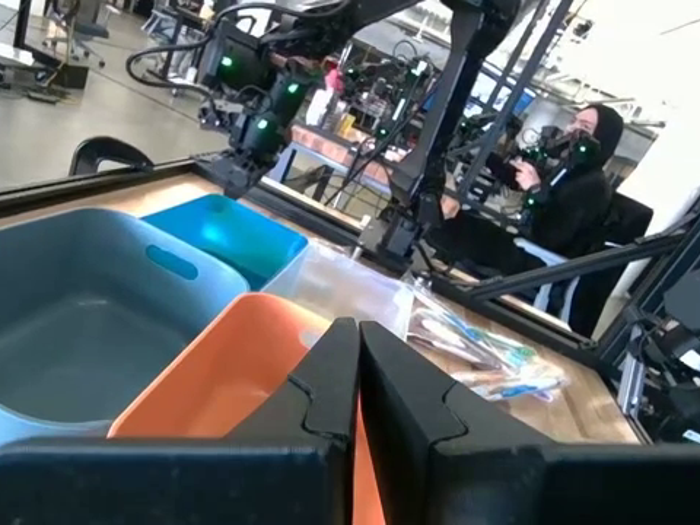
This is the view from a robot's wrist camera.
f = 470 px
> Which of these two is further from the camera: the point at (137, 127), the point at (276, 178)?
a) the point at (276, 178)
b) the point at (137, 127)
b
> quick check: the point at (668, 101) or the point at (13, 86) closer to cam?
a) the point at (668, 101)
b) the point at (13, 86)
b
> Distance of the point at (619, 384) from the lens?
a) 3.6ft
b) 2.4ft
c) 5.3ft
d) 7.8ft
b
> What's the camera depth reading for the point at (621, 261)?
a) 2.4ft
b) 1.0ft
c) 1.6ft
a
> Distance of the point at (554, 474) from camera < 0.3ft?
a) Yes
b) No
a
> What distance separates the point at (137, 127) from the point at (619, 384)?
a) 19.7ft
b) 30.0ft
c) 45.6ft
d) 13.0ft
d
